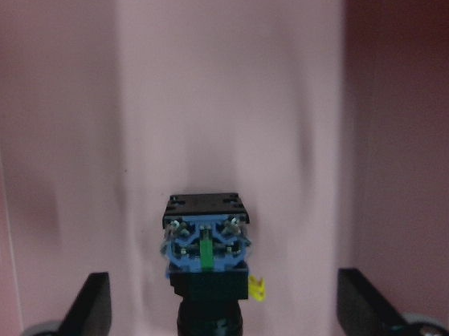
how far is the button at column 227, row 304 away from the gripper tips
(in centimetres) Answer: Approx. 1.0 centimetres
